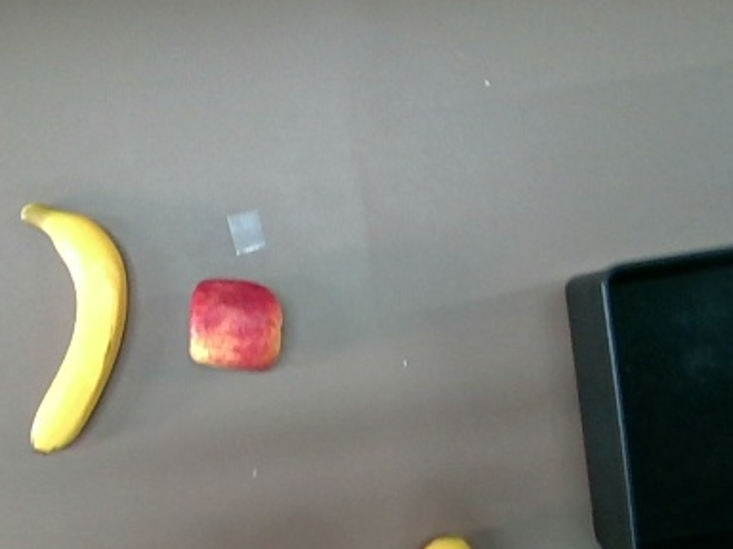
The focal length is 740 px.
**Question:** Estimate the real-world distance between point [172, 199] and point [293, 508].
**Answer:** roughly 26.2 cm

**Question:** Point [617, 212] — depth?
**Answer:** roughly 59.9 cm

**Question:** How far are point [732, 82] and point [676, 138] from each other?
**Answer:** roughly 5.9 cm

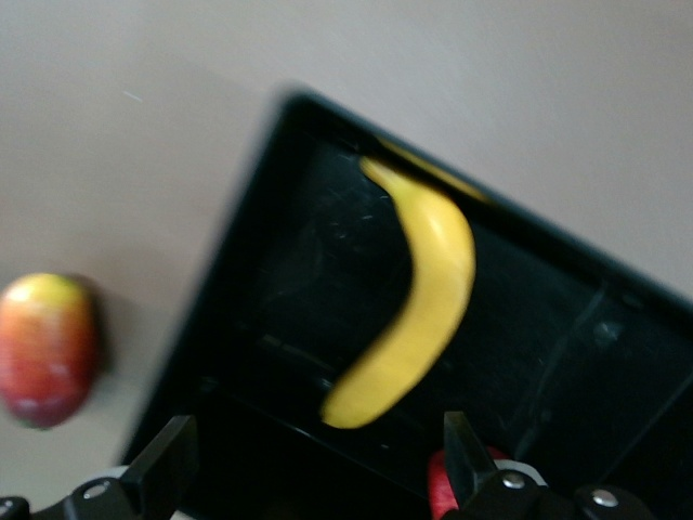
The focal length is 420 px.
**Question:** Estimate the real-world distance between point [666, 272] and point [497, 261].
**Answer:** roughly 11.0 cm

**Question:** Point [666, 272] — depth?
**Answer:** roughly 27.6 cm

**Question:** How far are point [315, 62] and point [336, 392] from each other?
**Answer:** roughly 22.4 cm

